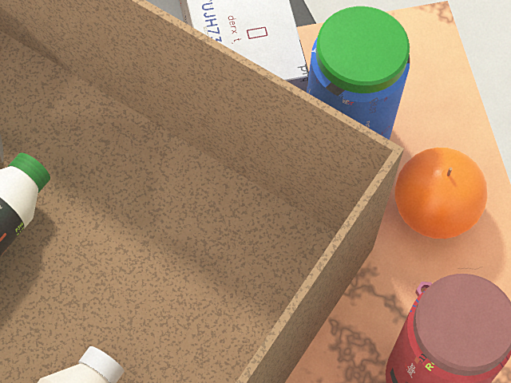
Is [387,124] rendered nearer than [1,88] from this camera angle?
Yes

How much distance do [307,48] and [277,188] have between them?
14.1 centimetres

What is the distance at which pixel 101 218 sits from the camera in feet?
2.86

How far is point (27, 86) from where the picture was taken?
91.7 cm

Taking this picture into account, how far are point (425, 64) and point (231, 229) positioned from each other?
0.22 metres

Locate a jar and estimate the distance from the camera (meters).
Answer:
(361, 66), 0.778 meters

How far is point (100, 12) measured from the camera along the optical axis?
79.9 centimetres

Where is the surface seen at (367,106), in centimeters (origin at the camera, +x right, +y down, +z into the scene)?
(7.9, -6.0, 79.5)

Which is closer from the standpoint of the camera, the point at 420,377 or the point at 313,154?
the point at 420,377

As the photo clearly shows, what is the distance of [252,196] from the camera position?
88.1 centimetres

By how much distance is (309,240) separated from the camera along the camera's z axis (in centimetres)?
86.6

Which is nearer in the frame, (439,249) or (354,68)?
(354,68)

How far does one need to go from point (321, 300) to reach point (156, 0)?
1.107 feet

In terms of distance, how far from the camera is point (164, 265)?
856mm

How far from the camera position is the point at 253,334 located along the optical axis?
0.83 m

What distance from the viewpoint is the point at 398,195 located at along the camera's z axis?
844mm

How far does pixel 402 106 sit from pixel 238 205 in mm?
161

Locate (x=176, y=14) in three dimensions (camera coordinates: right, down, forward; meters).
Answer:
(-0.066, -0.149, 0.955)
